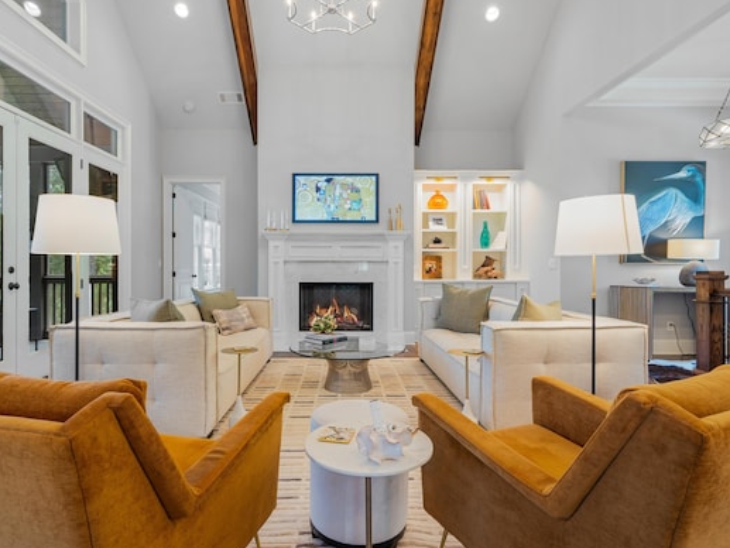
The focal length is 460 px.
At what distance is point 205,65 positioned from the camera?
583 centimetres

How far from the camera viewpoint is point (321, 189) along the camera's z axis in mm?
5958

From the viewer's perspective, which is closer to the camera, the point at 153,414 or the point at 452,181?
the point at 153,414

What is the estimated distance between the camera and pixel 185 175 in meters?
6.58

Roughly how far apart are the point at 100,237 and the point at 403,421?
1827 mm

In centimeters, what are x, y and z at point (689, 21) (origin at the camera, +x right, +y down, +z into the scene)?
(233, -182, 337)

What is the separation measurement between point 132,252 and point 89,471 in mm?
5281

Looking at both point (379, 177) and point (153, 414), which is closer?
point (153, 414)

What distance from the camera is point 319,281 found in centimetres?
594

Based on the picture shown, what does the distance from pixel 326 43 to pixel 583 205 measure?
4.37m

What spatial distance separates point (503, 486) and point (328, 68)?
5.74m

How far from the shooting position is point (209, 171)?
6.61 meters

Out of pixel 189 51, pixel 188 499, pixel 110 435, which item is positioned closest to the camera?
pixel 110 435

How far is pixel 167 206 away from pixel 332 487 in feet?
19.1

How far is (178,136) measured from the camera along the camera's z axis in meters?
6.58

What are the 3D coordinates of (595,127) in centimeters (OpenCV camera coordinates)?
(268, -171, 543)

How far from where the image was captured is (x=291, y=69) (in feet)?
19.4

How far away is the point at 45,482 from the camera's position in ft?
2.88

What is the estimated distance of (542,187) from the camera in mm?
5839

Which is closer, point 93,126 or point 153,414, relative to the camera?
point 153,414

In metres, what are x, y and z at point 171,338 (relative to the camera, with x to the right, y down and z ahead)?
(-1.11, 0.37, 2.57)

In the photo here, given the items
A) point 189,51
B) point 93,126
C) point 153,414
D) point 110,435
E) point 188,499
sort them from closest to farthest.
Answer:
point 110,435 < point 188,499 < point 153,414 < point 93,126 < point 189,51

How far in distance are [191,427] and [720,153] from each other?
6.37 meters
